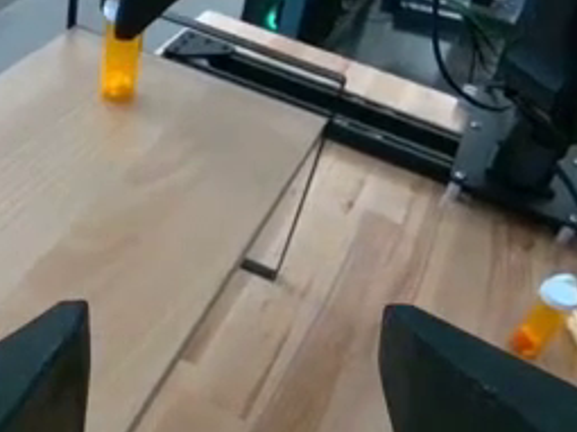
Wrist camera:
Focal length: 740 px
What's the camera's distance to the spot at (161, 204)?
Approximately 384 mm
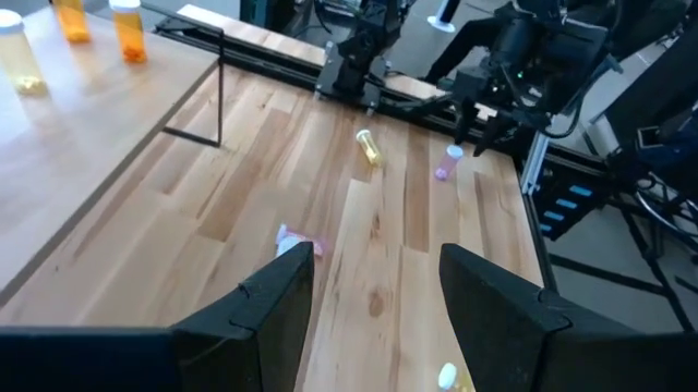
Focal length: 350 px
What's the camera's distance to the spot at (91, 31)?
Approximately 390 mm
